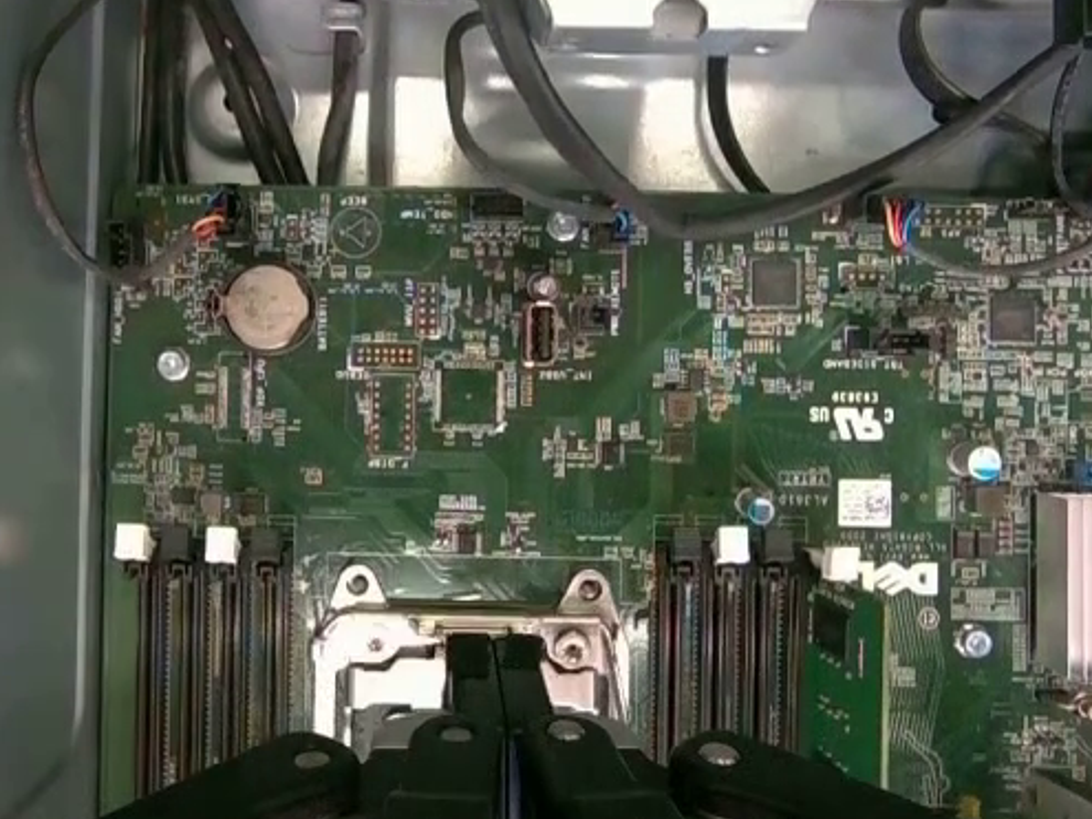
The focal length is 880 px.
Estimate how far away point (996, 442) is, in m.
0.210
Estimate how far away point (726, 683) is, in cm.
20.7
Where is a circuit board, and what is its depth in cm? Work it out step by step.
Pixel: (479, 398)
Edges: (109, 495), (1033, 515)
Apparent size = sqrt((1033 - 109)**2 + (515 - 495)**2) = 924 px
Real size ~ 22.4 cm
Distance = focal length * real size / apparent size = 880 * 22.4 / 924 = 21.3 cm
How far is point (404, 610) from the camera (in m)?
0.207
